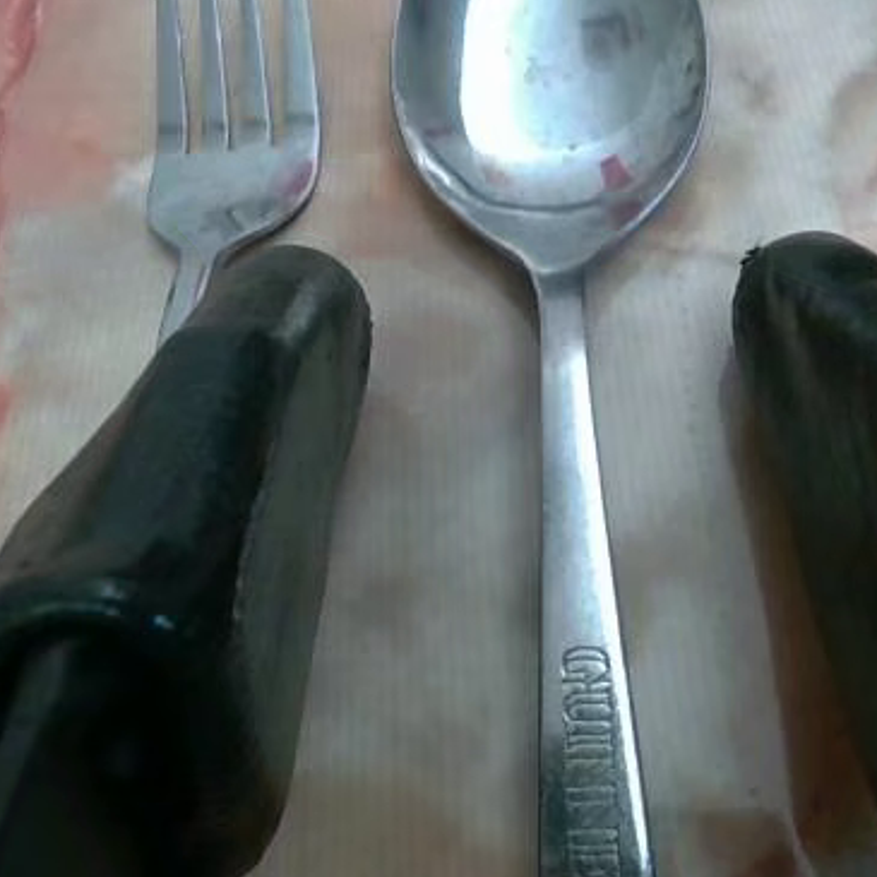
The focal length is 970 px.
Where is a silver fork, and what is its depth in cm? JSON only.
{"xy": [227, 186], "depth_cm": 12.9}
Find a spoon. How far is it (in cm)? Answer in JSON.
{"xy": [549, 54], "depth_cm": 12.0}
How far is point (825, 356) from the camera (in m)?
0.084
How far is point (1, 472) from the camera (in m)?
0.110
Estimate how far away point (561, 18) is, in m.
0.120
